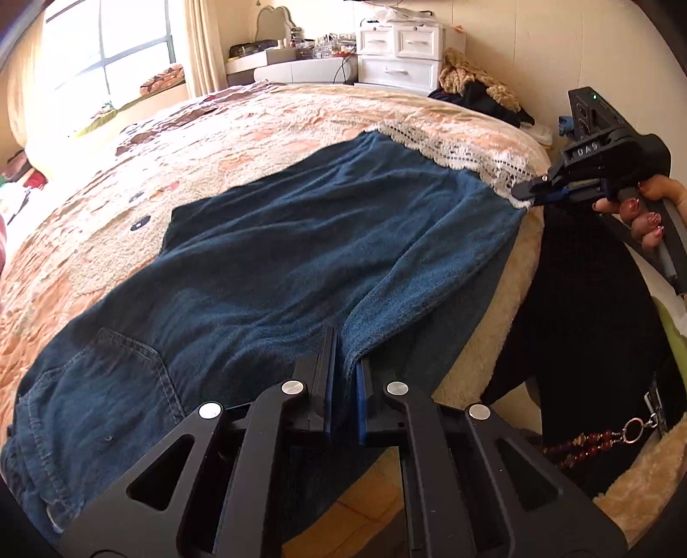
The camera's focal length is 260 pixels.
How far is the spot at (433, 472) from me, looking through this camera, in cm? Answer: It's roughly 4.5 cm from the lens.
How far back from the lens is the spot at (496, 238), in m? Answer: About 0.164 m.
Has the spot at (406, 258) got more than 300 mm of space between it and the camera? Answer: No.
